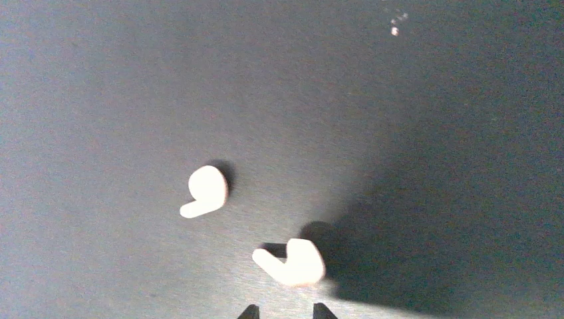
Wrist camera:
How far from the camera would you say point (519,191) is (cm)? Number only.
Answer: 8.8
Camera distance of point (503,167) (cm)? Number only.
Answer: 8.9
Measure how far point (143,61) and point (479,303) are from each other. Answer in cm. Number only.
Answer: 17.9
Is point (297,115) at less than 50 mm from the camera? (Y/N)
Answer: N
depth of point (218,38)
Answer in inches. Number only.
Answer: 5.1
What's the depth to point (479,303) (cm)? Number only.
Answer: 9.5
